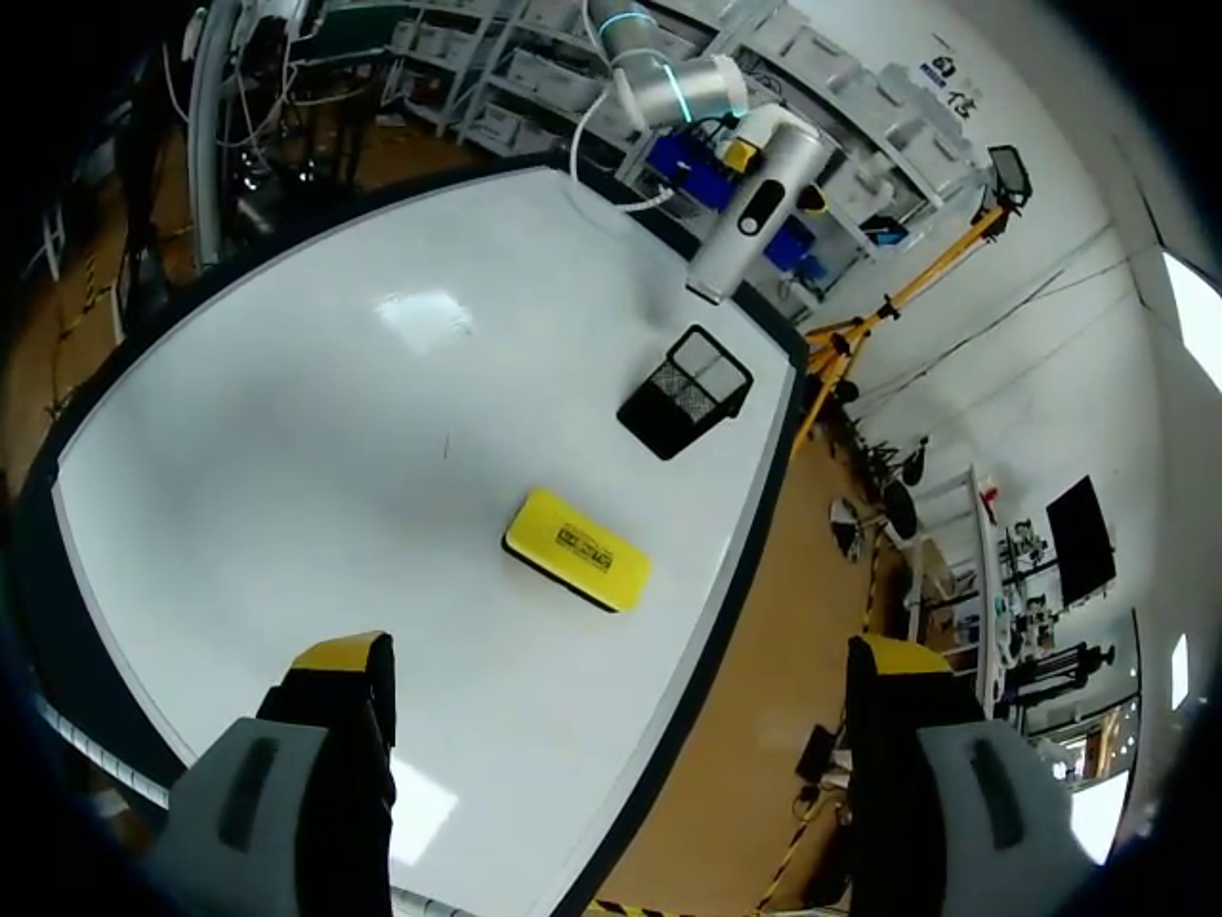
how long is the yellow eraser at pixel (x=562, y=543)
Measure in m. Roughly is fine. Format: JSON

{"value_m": 0.11}

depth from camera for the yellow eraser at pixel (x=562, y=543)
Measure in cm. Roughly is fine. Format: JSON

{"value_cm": 28}

